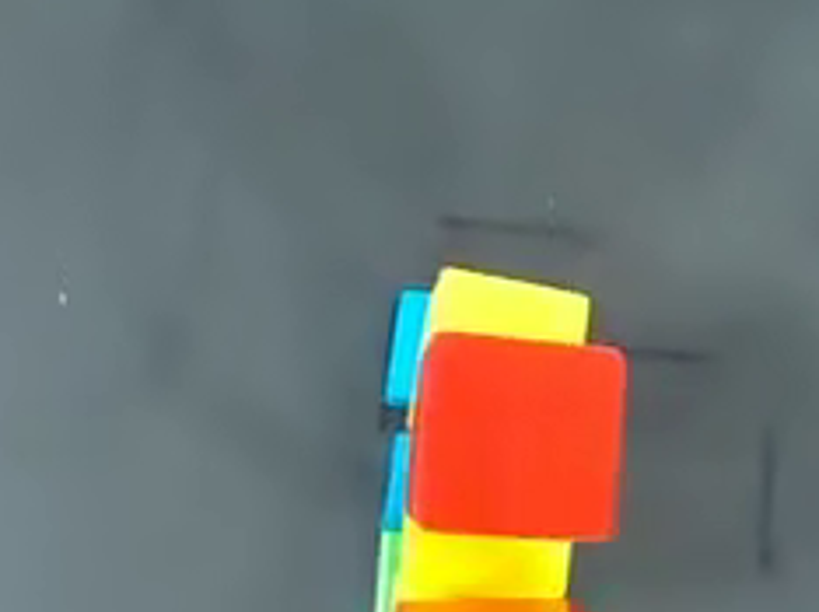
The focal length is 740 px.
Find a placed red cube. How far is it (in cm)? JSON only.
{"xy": [519, 438], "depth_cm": 10.9}
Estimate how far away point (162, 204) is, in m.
0.215
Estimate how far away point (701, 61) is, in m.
0.258
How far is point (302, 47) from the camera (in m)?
0.229
